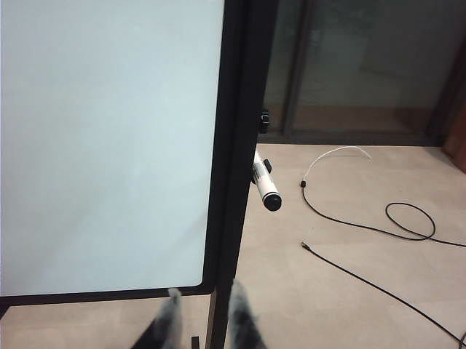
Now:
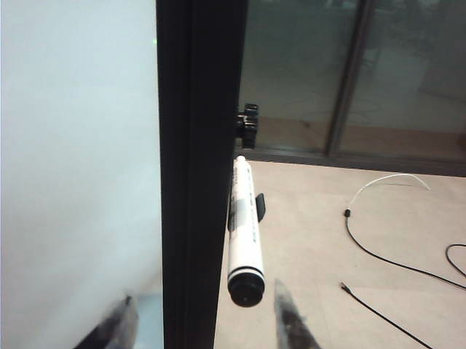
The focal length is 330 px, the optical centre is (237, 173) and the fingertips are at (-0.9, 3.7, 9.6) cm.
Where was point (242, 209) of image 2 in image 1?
[260, 167]
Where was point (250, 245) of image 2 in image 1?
[271, 183]
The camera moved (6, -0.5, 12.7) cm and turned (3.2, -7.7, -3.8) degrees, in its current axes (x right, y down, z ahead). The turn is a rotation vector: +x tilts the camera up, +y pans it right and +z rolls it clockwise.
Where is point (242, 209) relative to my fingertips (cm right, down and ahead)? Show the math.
Same point in image 1: (260, 167)
Lens distortion: small
With the camera's turn undone = (260, 167) rotated by (-3.2, 7.7, 3.8) degrees = (305, 189)
Disparity in x = 305 - 242 = 63 px
Pixels from centre = 305 - 237 = 68 px
Depth = (focal length · move right - pixels from centre · move ahead) / disparity = (330 · 6 - 68 · 12.7) / 63 = (1980 - 863.6) / 63 = 1116.4 / 63 = 17.7 cm
Right of the camera = (x - centre x) · depth / focal length = (242 - 237) · 17.7 / 330 = 0.3 cm
Down from the camera = (y - centre y) · depth / focal length = (209 - 173) · 17.7 / 330 = 1.9 cm
Offset = (right, down, depth) - fingertips = (0.3, 1.9, 17.7) - (-0.9, 3.7, 9.6) = (1.2, -1.8, 8.1) cm
Would closing now pinch that exact spot? no
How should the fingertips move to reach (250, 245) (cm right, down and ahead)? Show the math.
Same point in image 1: (271, 183)
Lens distortion: small
With the camera's turn undone = (271, 183) rotated by (-3.2, 7.7, 3.8) degrees = (316, 206)
Disparity in x = 316 - 250 = 66 px
Pixels from centre = 316 - 237 = 79 px
Depth = (focal length · move right - pixels from centre · move ahead) / disparity = (330 · 6 - 79 · 12.7) / 66 = (1980 - 1003.3) / 66 = 976.7 / 66 = 14.8 cm
Right of the camera = (x - centre x) · depth / focal length = (250 - 237) · 14.8 / 330 = 0.6 cm
Down from the camera = (y - centre y) · depth / focal length = (245 - 173) · 14.8 / 330 = 3.2 cm
Offset = (right, down, depth) - fingertips = (0.6, 3.2, 14.8) - (-0.9, 3.7, 9.6) = (1.5, -0.5, 5.2) cm
Would closing now pinch that exact spot? no
